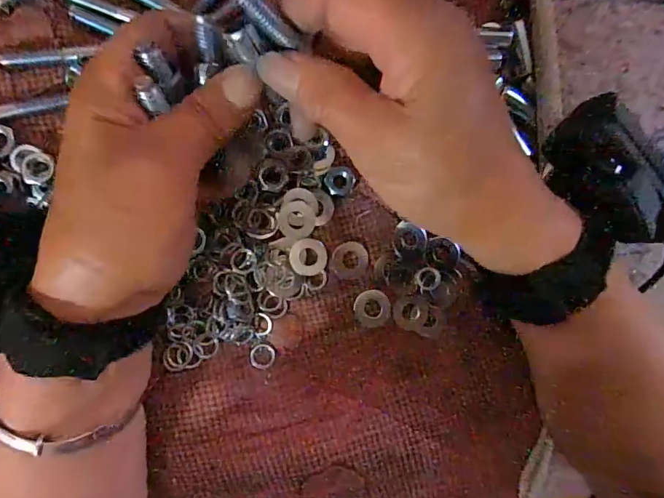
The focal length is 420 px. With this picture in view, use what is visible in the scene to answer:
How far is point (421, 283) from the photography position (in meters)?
0.249

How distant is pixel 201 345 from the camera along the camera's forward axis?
230mm

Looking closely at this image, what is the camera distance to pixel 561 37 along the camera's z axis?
24.4cm

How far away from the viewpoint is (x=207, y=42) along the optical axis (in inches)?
6.54

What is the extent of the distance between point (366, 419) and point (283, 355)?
6.1 centimetres

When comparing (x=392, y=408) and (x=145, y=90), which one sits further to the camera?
(x=392, y=408)

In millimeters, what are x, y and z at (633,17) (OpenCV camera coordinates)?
(174, -134, 245)

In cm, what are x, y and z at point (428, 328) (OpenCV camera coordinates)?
(5.7, 4.8, 25.0)

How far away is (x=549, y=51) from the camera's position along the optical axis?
24.5 cm

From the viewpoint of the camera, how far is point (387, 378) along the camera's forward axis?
24.8 centimetres

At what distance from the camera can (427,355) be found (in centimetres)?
25.0

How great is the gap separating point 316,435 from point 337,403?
0.070ft

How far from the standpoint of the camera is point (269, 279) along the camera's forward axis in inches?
9.23

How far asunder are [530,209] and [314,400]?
15.5 cm

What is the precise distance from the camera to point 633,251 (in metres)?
0.251

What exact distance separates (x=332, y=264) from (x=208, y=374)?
0.092m

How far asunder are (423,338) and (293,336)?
7.7 centimetres

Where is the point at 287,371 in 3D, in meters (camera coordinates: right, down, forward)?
(-0.026, 0.071, 0.242)

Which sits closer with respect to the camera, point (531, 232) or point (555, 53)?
point (531, 232)

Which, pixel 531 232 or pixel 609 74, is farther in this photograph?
pixel 609 74
